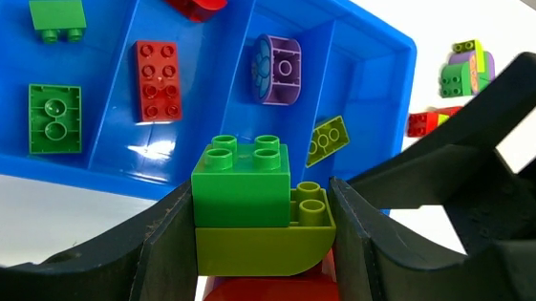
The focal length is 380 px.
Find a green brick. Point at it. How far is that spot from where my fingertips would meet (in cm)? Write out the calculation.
Where the fingertips would meet: pixel (267, 184), depth ≈ 14.9 cm
Green brick: pixel (54, 104), depth ≈ 26.0 cm
Forward = object depth - fingertip depth = 26.0 - 14.9 = 11.1 cm
Right of the fingertips ≈ -15.4 cm
Down from the fingertips ≈ -4.2 cm
Distance = √(forward² + right² + down²) = √(11.1² + (-15.4)² + (-4.2)²) = 19.4 cm
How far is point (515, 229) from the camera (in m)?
0.184
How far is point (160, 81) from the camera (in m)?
0.299
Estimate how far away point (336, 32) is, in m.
0.371
